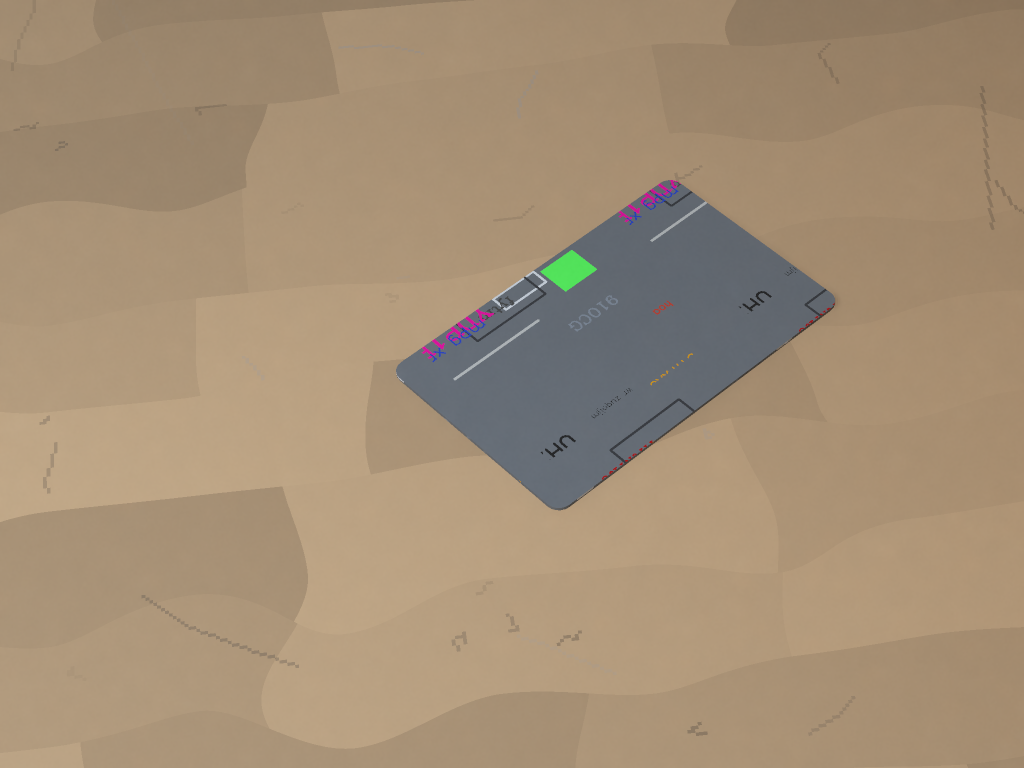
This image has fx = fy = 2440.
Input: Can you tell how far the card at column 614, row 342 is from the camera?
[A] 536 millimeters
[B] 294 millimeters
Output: [A] 536 millimeters
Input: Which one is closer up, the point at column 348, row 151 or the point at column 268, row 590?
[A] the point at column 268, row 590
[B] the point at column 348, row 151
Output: [A] the point at column 268, row 590
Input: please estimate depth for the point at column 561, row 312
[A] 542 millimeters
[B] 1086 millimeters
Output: [A] 542 millimeters
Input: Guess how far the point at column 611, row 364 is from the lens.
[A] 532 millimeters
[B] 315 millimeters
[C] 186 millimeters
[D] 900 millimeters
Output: [A] 532 millimeters
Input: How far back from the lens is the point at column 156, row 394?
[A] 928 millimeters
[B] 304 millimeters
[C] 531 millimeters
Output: [C] 531 millimeters
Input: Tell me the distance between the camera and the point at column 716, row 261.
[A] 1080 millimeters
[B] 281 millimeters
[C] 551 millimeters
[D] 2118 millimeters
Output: [C] 551 millimeters
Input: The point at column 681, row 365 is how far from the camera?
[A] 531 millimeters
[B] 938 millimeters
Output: [A] 531 millimeters
